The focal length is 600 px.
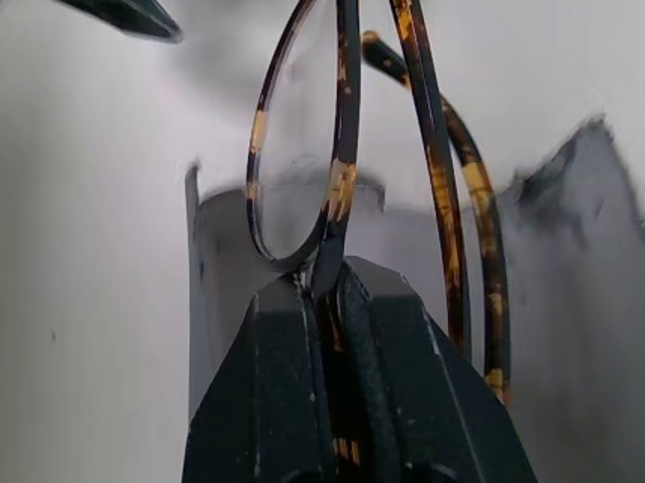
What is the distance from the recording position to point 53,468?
158mm

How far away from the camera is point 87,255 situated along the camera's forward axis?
19.1cm

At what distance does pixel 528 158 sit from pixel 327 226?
0.458 ft

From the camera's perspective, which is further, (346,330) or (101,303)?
(101,303)

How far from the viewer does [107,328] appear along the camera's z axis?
7.00 inches

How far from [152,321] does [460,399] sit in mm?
131

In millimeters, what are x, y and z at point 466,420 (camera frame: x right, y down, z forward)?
(15, 19, 63)

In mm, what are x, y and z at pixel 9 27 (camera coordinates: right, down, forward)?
(-139, -95, 251)

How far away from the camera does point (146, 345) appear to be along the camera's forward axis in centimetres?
17.4

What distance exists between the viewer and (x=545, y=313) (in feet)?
0.58

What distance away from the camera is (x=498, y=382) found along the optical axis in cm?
10.0

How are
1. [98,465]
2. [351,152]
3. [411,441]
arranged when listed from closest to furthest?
[411,441] → [351,152] → [98,465]

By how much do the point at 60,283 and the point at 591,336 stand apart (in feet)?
0.53

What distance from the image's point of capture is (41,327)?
179 millimetres

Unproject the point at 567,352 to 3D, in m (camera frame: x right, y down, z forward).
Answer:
(0.068, 0.031, 0.172)

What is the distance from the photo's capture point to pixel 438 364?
68mm

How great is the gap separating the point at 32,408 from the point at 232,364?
5.05 inches

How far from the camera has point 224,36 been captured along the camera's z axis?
9.33 inches

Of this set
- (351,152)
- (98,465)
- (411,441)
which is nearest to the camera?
(411,441)

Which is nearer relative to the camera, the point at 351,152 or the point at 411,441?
the point at 411,441

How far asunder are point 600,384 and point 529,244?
45 mm

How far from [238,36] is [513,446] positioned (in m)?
0.21

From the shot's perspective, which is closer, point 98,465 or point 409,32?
point 409,32
